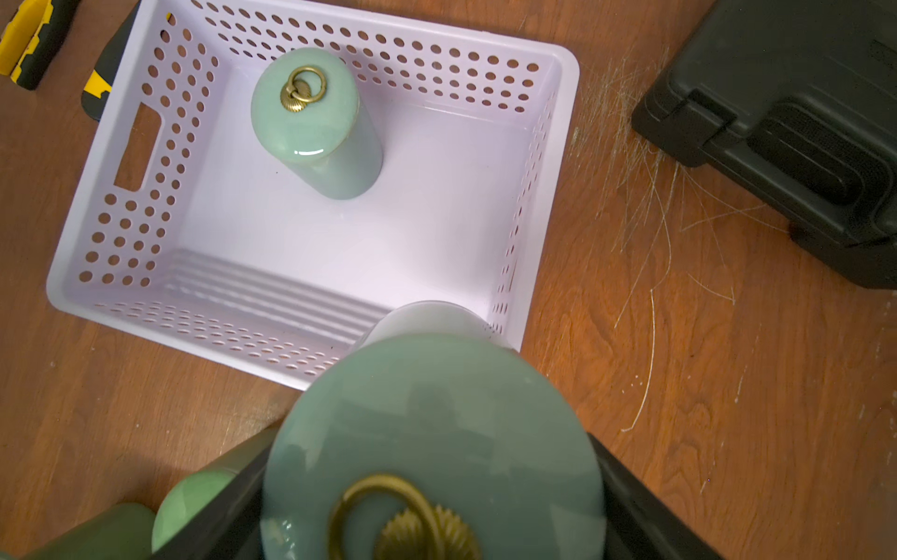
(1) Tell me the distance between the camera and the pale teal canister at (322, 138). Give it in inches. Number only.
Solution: 8.4
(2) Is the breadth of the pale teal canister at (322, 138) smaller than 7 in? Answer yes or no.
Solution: yes
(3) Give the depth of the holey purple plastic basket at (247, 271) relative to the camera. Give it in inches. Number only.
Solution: 11.7
